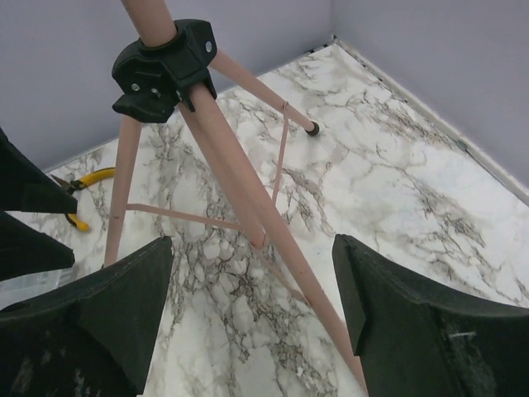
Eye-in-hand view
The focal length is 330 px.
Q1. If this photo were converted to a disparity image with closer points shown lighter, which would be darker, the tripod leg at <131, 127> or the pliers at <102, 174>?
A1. the pliers

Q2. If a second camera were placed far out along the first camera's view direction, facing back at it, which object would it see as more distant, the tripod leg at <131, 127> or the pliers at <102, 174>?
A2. the tripod leg

